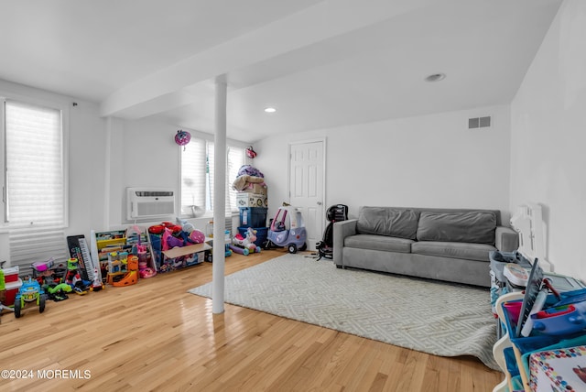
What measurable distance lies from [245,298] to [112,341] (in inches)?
48.1

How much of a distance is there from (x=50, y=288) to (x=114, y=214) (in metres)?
1.18

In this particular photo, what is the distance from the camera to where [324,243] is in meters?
4.74

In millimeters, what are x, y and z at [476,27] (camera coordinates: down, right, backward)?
(-1291, 1403, -2057)

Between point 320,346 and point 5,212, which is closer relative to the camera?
point 320,346

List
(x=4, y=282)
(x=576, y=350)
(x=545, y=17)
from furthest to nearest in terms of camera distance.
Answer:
1. (x=4, y=282)
2. (x=545, y=17)
3. (x=576, y=350)

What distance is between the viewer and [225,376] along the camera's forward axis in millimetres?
1674

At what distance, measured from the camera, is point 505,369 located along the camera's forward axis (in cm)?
108

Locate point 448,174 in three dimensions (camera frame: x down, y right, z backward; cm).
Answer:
(-34, 245, -425)

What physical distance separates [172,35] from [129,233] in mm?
2835

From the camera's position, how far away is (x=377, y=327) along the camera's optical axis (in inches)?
90.6

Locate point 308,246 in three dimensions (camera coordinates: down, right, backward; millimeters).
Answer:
(1038, 308, -5496)

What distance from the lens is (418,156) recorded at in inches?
176

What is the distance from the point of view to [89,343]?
2041mm

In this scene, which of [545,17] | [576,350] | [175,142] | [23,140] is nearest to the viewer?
[576,350]

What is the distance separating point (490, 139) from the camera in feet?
13.0

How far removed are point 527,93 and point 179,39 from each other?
3437 millimetres

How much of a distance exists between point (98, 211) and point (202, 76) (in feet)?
8.78

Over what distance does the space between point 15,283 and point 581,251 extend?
4599 mm

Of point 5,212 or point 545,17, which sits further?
point 5,212

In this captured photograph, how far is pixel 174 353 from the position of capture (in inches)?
75.8

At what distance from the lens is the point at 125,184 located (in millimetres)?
4074

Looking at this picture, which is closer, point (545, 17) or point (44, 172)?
point (545, 17)
